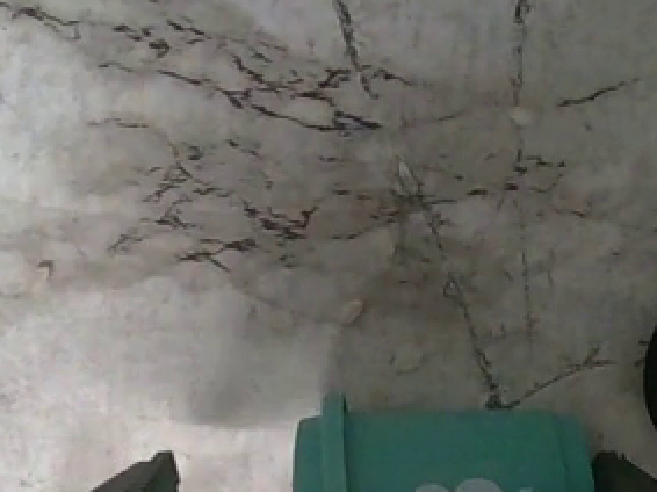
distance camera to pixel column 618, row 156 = 5.5 in
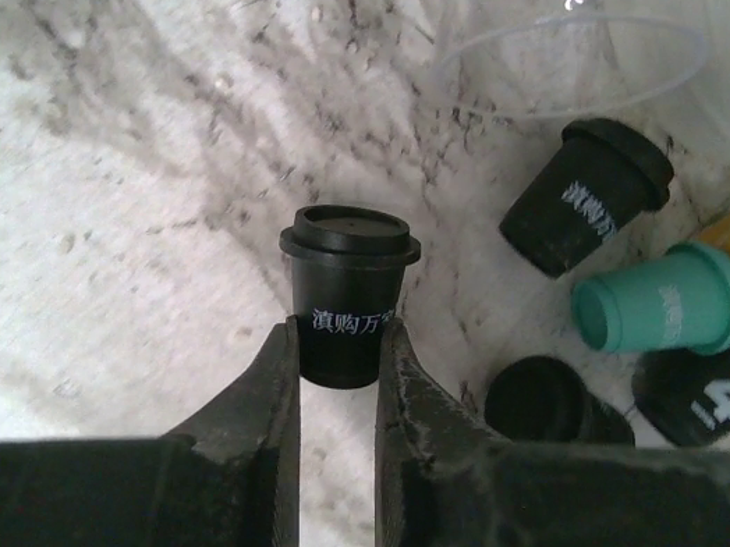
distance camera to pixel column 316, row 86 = 6.1 in
